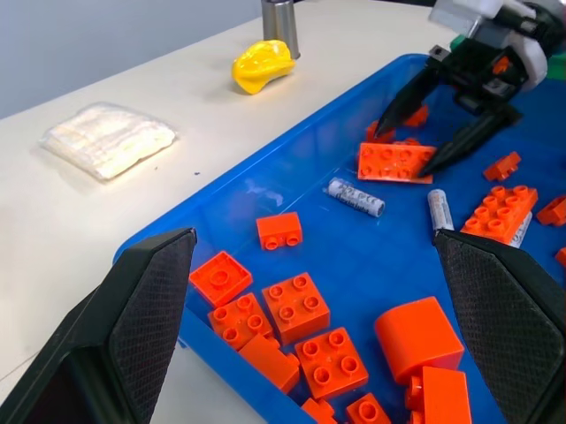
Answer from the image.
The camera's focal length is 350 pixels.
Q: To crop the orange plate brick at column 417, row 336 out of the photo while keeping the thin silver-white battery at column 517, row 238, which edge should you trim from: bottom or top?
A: Bottom.
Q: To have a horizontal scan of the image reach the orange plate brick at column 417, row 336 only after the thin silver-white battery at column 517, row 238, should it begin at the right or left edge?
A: Right.
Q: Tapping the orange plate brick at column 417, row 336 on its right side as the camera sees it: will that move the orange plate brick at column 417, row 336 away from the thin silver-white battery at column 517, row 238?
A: Yes.
